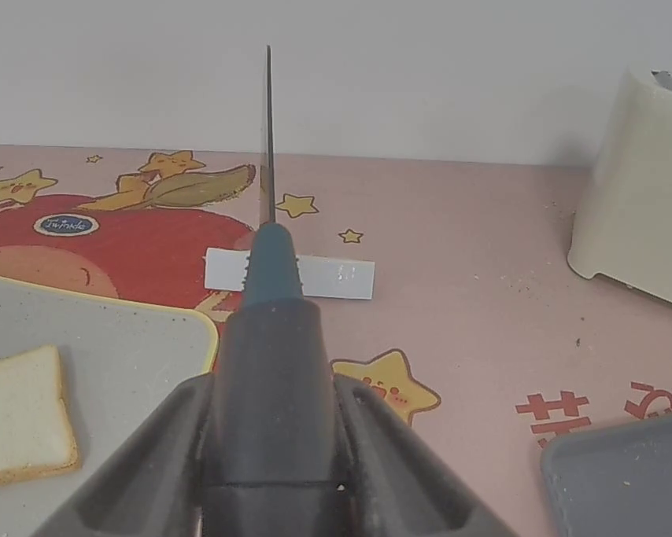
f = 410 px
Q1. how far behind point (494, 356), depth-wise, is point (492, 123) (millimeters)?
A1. Something like 187 millimeters.

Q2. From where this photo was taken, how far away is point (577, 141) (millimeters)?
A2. Estimated at 467 millimeters.

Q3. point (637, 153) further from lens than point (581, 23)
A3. no

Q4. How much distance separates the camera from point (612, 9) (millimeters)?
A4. It's 363 millimeters away.

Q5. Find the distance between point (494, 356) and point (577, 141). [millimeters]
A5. It's about 357 millimeters.

